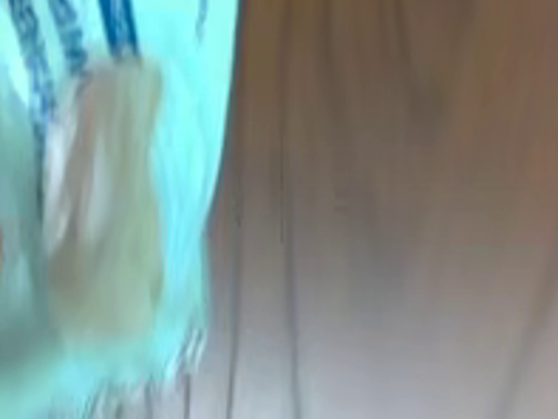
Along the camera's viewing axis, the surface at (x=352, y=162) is 21.7cm out.
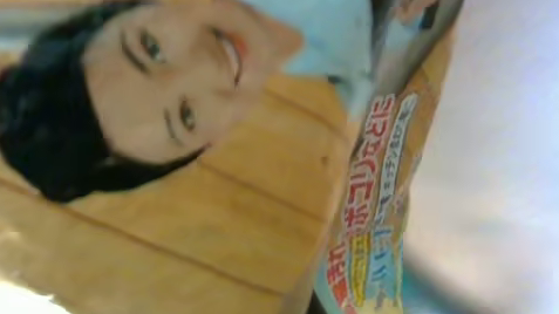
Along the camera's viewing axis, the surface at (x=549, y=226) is 23.7cm out.
